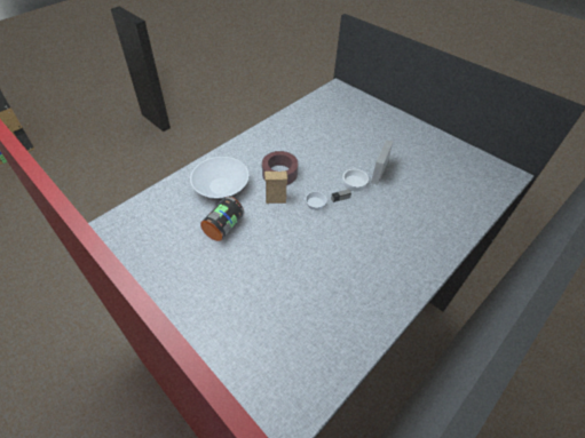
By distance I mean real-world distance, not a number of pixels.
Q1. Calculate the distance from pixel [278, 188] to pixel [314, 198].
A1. 125 millimeters.

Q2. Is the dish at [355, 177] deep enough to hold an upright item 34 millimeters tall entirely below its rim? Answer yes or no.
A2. No.

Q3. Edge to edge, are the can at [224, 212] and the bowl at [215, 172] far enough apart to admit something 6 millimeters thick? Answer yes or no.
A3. Yes.

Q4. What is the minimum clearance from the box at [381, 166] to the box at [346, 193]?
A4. 90 millimeters.

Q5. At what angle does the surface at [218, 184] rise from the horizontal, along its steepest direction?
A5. 1 deg.

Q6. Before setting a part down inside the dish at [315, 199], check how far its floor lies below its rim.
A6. 17 millimeters.

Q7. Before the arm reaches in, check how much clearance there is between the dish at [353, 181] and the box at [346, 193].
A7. 15 millimeters.

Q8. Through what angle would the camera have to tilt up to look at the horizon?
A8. 51 deg.

